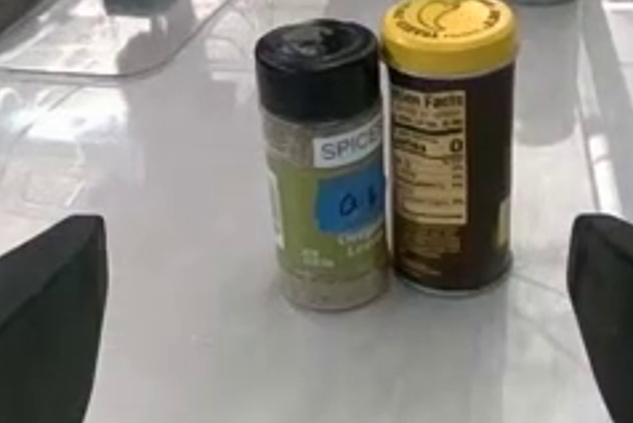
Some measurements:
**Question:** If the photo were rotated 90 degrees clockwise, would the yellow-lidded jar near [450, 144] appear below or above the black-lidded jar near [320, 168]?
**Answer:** below

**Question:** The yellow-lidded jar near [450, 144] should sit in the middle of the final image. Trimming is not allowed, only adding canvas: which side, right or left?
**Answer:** right

